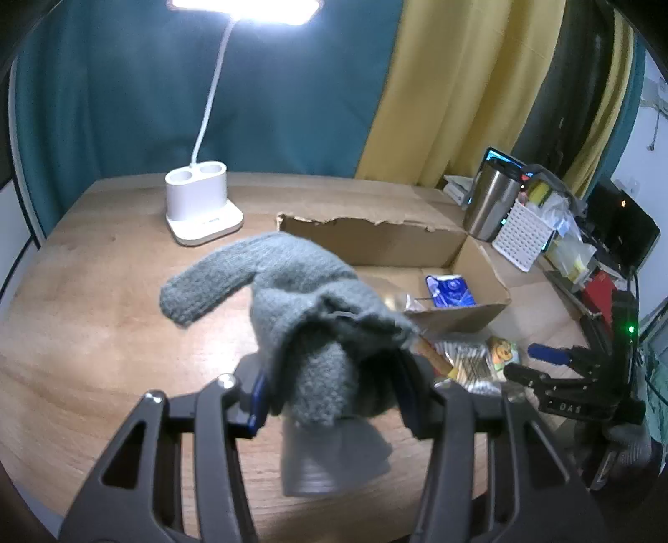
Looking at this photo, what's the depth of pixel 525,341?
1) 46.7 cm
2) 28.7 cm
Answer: 2
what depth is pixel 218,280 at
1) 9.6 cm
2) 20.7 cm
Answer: 1
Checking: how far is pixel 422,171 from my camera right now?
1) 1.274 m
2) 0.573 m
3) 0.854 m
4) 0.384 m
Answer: 2
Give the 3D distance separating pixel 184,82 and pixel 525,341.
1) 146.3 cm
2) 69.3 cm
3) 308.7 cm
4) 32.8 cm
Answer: 2
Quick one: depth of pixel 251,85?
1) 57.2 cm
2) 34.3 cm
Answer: 2
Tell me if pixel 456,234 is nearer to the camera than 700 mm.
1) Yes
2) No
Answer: 1
